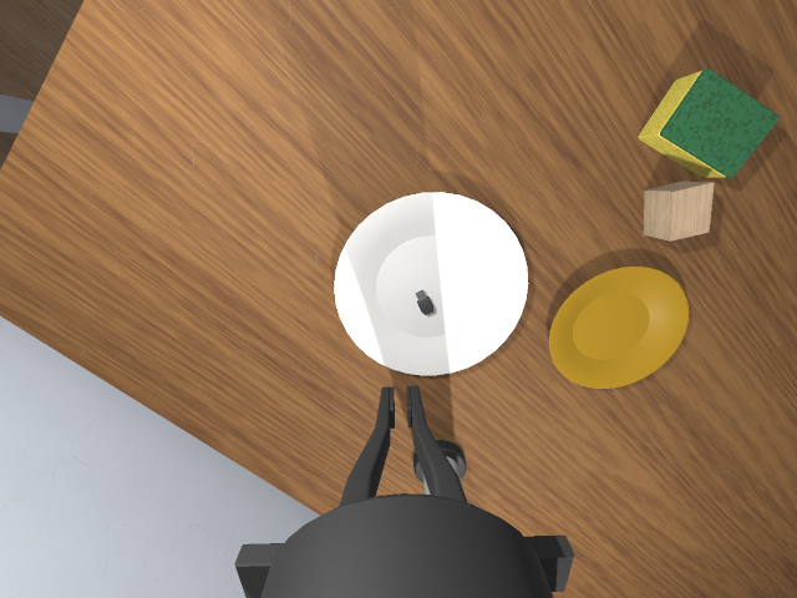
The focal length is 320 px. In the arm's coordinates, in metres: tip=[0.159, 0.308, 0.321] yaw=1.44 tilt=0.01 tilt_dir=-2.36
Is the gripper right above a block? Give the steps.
Block: pixel (678, 209)
Spot straight below the gripper: (399, 266)
Error right in the picture ~ 0.320 m
Error up in the picture ~ 0.067 m
Picture right, in the arm's axes = (cos(yaw), sin(yaw)) = (cos(1.44), sin(1.44)) = (0.130, 0.991)
Picture up, in the arm's axes = (-sin(yaw), cos(yaw)) = (-0.991, 0.130)
Move = error right * picture right + error up * picture up = 0.320 * (0.130, 0.991) + 0.067 * (-0.991, 0.130) = (-0.025, 0.326) m
Target = tip + move = (0.159, 0.308) + (-0.025, 0.326) = (0.134, 0.634) m
Distance to move = sqrt((-0.025)**2 + 0.326**2) = 0.327 m
Lined up (within 0.02 m)? 0.327 >= 0.02, so no
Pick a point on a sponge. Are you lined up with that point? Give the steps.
Sponge: pixel (707, 125)
Spot straight below the gripper: (399, 266)
Error right in the picture ~ 0.331 m
Error up in the picture ~ 0.153 m
Picture right, in the arm's axes = (cos(yaw), sin(yaw)) = (cos(1.44), sin(1.44)) = (0.130, 0.991)
Picture up, in the arm's axes = (-sin(yaw), cos(yaw)) = (-0.991, 0.130)
Move = error right * picture right + error up * picture up = 0.331 * (0.130, 0.991) + 0.153 * (-0.991, 0.130) = (-0.109, 0.348) m
Target = tip + move = (0.159, 0.308) + (-0.109, 0.348) = (0.050, 0.656) m
Distance to move = sqrt((-0.109)**2 + 0.348**2) = 0.365 m
Lined up (within 0.02 m)? 0.365 >= 0.02, so no
